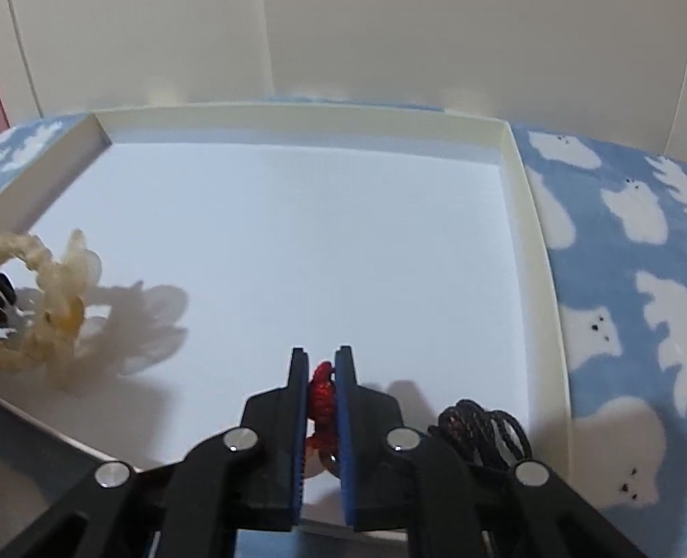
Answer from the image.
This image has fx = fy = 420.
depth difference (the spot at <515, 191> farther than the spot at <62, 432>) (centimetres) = 8
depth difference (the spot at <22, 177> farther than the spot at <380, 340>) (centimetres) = 5
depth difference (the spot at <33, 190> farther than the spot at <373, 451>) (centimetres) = 16
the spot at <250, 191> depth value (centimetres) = 25
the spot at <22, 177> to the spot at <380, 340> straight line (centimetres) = 27
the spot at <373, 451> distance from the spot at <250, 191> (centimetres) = 20
